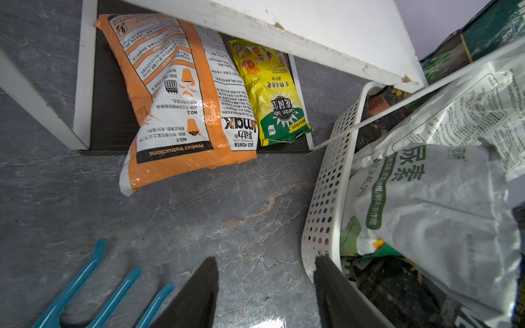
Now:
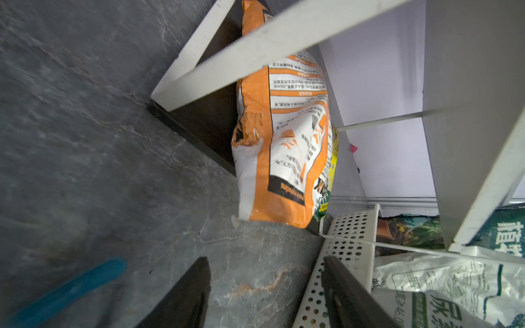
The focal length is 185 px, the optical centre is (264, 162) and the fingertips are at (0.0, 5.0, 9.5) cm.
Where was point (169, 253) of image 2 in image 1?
[151, 224]
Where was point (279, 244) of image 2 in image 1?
[260, 179]
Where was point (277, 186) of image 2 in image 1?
[145, 156]
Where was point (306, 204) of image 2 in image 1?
[216, 146]
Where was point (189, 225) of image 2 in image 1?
[158, 203]
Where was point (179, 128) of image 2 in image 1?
[108, 152]
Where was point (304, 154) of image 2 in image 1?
[174, 116]
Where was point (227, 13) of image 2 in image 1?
[95, 44]
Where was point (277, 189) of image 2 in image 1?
[147, 158]
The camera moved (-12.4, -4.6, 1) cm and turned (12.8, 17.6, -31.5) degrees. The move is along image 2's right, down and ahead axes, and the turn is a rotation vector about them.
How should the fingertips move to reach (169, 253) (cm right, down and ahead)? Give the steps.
In image 1: (151, 224)
Lens distortion: small
Without the rotation = (151, 224) rotated by (-12.8, -17.6, 31.5) degrees = (-1, 181)
Shift in x = -1 - 169 = -170 px
Pixels from centre = -1 - 264 = -265 px
Depth = (focal length · move right - pixels from centre · move ahead) / shift = (185 · (-12.4) - (-265) · 1) / (-170) = (-2294 - (-265)) / (-170) = -2029 / (-170) = 11.9 cm
Right of the camera ≈ -6.1 cm
Down from the camera ≈ 5.5 cm
Offset = (right, down, depth) - fingertips = (-6.1, 5.5, 11.9) - (0.0, 5.0, 9.5) = (-6.1, 0.5, 2.4) cm
Between the fingers? no
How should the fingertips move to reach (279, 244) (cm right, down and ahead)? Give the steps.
In image 1: (260, 179)
Lens distortion: small
Without the rotation = (260, 179) rotated by (-12.8, -17.6, 31.5) degrees = (181, 201)
Shift in x = 181 - 279 = -98 px
Pixels from centre = 181 - 264 = -83 px
Depth = (focal length · move right - pixels from centre · move ahead) / shift = (185 · (-12.4) - (-83) · 1) / (-98) = (-2294 - (-83)) / (-98) = -2211 / (-98) = 22.6 cm
Right of the camera ≈ 1.8 cm
Down from the camera ≈ 9.4 cm
Offset = (right, down, depth) - fingertips = (1.8, 9.4, 22.6) - (0.0, 5.0, 9.5) = (1.8, 4.4, 13.1) cm
Between the fingers? no
